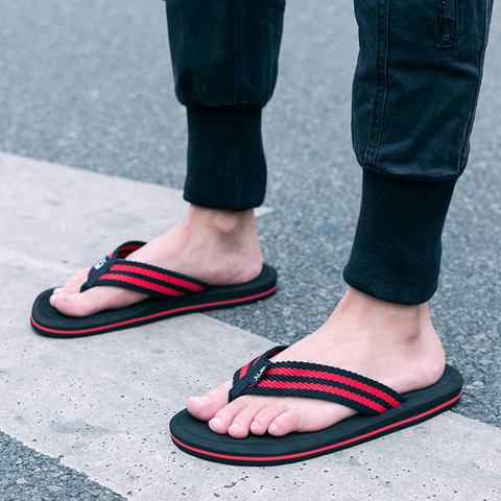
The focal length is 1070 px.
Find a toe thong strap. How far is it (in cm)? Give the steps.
Location: (312, 384)
Opposite edges: (237, 372), (404, 399)
Span in the image = sqrt((404 - 237)**2 + (399 - 372)**2) = 169 px
Actual span ~ 15.1 cm
Depth = focal length * actual span / span in the image = 1070 * 15.1 / 169 = 95.6 cm
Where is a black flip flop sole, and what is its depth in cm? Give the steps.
Location: (314, 440)
Opposite edges: (181, 449), (458, 399)
Span in the image = sqrt((458 - 181)**2 + (449 - 399)**2) = 281 px
Actual span ~ 24.6 cm
Depth = focal length * actual span / span in the image = 1070 * 24.6 / 281 = 93.7 cm
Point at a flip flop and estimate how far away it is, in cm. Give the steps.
Location: (316, 386)
Opposite edges: (170, 432), (460, 390)
Span in the image = sqrt((460 - 170)**2 + (432 - 390)**2) = 293 px
Actual span ~ 26.1 cm
Depth = focal length * actual span / span in the image = 1070 * 26.1 / 293 = 95.3 cm
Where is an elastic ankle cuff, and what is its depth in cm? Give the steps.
Location: (399, 239)
Opposite edges: (387, 301), (410, 182)
Span in the image = sqrt((410 - 387)**2 + (301 - 182)**2) = 121 px
Actual span ~ 10.7 cm
Depth = focal length * actual span / span in the image = 1070 * 10.7 / 121 = 94.6 cm
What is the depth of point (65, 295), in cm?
113.3
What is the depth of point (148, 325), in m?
1.153
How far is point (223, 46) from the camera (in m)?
1.100
